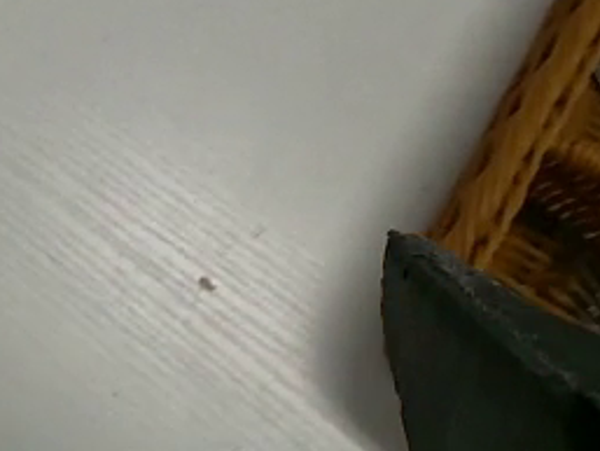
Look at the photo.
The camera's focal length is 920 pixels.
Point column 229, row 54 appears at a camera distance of 14.8 inches.
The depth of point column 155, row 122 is 14.2 inches.
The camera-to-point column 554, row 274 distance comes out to 15.2 inches.
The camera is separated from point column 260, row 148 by 14.7 inches.
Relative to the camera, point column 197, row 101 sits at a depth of 14.5 inches.
